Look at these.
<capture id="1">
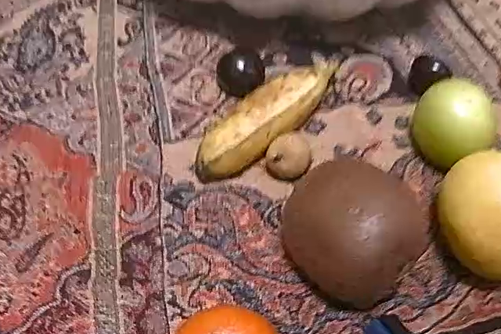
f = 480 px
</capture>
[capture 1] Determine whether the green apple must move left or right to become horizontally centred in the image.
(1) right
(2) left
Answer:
(2)
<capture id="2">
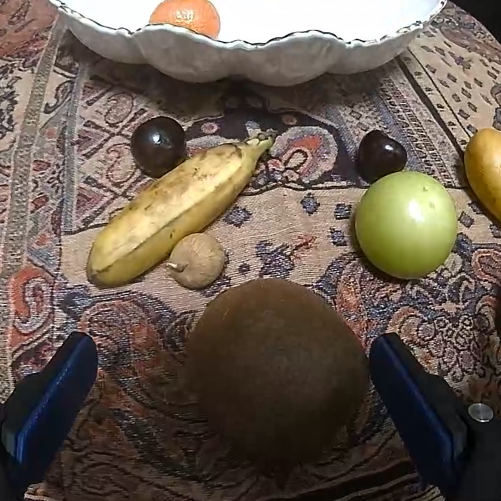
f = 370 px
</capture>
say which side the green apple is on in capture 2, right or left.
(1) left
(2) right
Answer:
(2)
